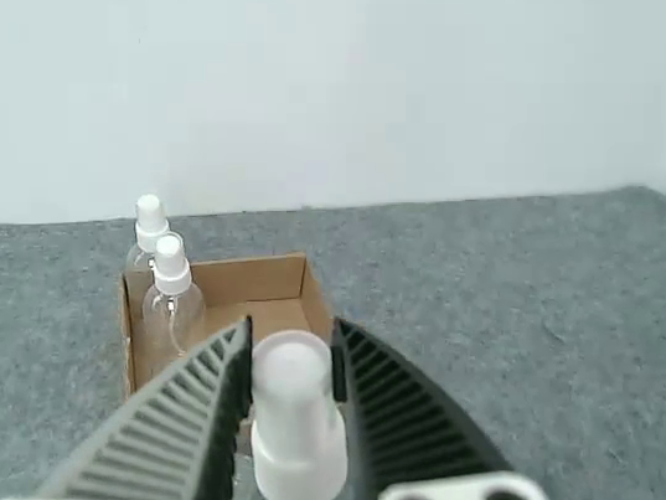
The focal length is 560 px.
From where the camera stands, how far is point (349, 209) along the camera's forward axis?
0.647 meters

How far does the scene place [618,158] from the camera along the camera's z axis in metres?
0.747

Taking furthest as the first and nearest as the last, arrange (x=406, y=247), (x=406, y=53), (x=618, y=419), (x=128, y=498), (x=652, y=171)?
(x=652, y=171)
(x=406, y=247)
(x=406, y=53)
(x=618, y=419)
(x=128, y=498)

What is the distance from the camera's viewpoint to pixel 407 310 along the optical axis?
1.754 feet

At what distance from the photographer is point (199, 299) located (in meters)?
0.387

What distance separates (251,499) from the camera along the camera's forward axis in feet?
1.222

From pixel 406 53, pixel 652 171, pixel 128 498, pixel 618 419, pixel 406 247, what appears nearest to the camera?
pixel 128 498

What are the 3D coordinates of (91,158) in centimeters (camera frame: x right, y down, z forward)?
(-22.2, -8.4, 51.0)

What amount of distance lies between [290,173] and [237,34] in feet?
0.522

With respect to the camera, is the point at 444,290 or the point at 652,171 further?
the point at 652,171

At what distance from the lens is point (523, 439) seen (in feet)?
1.470

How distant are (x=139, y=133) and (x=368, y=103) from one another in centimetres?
22.5

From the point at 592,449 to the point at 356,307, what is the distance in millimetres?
225

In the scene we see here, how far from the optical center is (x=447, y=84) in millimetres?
582

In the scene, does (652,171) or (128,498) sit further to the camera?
(652,171)

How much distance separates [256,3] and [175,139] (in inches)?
5.71

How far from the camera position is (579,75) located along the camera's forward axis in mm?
628

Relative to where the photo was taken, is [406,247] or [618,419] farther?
[406,247]

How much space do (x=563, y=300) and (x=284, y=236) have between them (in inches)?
11.78

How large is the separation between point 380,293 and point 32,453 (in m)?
0.316

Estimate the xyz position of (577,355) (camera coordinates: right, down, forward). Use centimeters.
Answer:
(22.9, 9.9, 53.1)

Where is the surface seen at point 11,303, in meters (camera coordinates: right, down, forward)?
(-0.264, 0.044, 0.457)

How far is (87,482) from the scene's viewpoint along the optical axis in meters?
0.080
